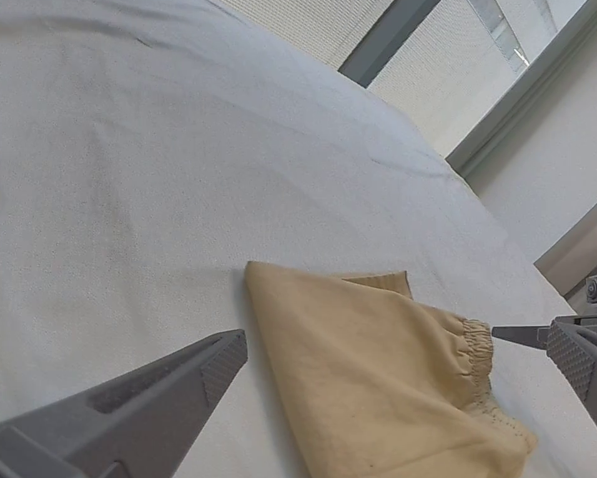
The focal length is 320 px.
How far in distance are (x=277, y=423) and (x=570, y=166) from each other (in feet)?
6.70

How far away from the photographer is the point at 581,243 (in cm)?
177.1

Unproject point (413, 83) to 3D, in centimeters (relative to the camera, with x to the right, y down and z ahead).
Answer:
(57.4, -80.9, 148.2)

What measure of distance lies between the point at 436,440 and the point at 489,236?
760 mm

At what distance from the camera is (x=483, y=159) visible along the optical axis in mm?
1792

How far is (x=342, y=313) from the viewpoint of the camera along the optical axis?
0.894 ft

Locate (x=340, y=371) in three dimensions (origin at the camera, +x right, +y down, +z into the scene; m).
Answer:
(0.026, 0.093, 0.223)

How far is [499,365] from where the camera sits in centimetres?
38.2

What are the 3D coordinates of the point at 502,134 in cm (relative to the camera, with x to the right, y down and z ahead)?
(125.1, -62.5, 166.4)

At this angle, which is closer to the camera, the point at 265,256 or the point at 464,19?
the point at 265,256

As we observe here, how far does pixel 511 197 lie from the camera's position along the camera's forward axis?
1698 mm

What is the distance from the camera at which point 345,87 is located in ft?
3.52

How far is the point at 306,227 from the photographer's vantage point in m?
0.38

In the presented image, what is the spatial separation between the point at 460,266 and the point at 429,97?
140.4 centimetres

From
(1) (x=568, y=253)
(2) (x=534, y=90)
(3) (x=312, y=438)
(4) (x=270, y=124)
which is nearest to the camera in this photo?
(3) (x=312, y=438)

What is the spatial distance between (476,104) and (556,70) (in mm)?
565

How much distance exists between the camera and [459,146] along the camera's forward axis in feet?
5.84

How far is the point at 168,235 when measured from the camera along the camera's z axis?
0.26 metres

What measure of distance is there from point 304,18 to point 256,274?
1.27 m

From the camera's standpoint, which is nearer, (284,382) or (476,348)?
(284,382)

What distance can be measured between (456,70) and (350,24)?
70.6 centimetres

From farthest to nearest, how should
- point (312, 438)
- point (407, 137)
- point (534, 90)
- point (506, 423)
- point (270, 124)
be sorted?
1. point (534, 90)
2. point (407, 137)
3. point (270, 124)
4. point (506, 423)
5. point (312, 438)
